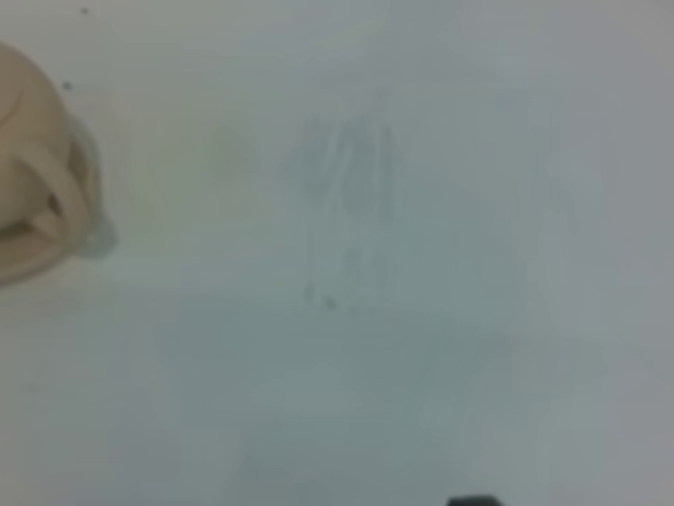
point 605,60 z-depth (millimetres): 600
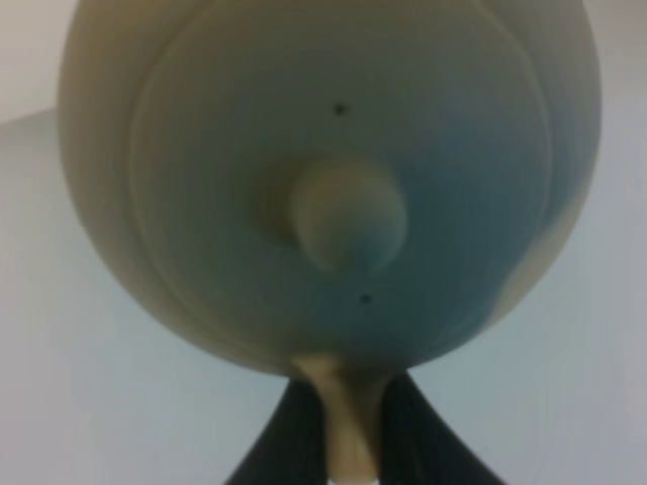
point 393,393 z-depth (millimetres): 104
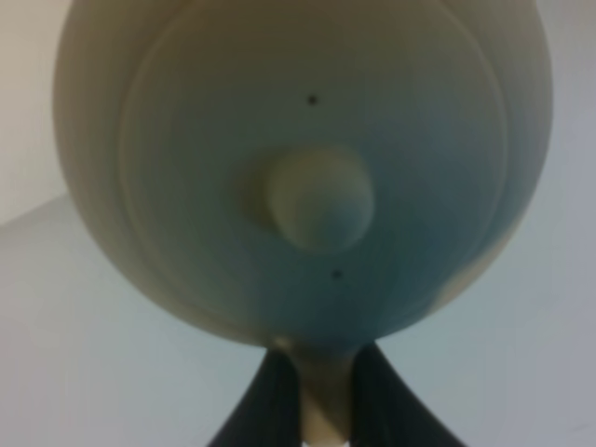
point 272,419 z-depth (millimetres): 87
